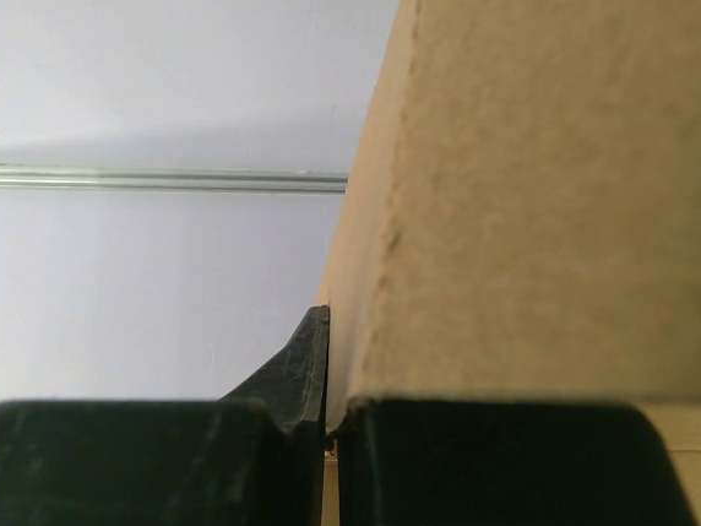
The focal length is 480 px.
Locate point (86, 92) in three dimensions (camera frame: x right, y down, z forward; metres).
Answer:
(-0.348, -0.224, 0.620)

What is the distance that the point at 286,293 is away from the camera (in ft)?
2.69

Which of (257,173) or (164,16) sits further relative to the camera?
(257,173)

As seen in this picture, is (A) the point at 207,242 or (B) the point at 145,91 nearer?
(B) the point at 145,91

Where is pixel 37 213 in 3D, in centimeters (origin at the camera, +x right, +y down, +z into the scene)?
(-52.9, -8.3, 79.3)

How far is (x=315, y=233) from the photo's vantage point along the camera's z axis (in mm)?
856

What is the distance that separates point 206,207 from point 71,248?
23.0 cm

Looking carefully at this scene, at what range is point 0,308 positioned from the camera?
745mm

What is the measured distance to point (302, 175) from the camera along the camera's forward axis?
33.89 inches

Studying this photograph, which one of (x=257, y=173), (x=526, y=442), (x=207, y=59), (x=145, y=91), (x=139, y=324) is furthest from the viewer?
(x=257, y=173)

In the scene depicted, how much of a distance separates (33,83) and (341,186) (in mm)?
481

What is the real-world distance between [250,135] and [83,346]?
1.393 ft

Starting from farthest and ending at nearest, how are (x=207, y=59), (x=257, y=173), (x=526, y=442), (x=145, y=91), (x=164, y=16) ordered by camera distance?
(x=257, y=173) → (x=145, y=91) → (x=207, y=59) → (x=164, y=16) → (x=526, y=442)

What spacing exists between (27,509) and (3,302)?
35.35 inches

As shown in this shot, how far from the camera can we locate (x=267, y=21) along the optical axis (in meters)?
0.52

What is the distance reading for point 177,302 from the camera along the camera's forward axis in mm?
787

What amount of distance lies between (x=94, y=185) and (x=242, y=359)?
39.6cm

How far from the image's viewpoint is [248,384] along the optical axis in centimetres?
8.8

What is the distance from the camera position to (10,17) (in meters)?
0.50

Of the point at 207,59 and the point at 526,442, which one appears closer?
the point at 526,442

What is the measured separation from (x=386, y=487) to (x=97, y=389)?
0.82 m

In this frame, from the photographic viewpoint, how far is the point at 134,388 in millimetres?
741

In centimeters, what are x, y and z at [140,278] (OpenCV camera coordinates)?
(-35.0, 2.7, 78.8)
